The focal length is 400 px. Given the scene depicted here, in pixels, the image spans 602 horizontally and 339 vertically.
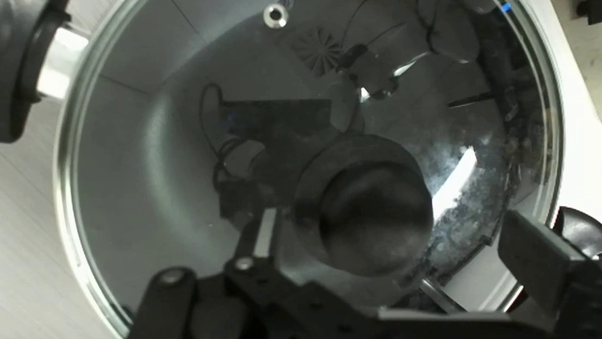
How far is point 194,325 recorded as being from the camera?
103 millimetres

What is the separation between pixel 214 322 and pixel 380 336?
51mm

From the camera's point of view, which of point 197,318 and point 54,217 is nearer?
point 197,318

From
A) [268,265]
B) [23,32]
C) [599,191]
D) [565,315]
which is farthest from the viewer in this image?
[599,191]

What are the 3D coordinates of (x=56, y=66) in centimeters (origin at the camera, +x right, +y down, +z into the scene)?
(-10.4, -4.4, 17.5)

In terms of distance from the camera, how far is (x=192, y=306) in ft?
0.325

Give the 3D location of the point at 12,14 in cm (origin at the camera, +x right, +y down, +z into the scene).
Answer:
(-11.3, -6.1, 16.3)

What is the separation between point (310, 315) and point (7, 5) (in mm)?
169

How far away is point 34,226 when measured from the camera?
0.273m

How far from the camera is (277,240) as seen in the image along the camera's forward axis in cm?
13.4

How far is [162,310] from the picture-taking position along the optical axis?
96mm

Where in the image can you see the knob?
[377,221]

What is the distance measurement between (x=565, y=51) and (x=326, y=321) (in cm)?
34.3

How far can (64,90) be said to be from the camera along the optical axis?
17.8 centimetres

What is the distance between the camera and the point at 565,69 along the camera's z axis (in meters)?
0.324

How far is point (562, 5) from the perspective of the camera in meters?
1.380

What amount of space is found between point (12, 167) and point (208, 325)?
0.226 metres

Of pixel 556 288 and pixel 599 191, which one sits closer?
pixel 556 288
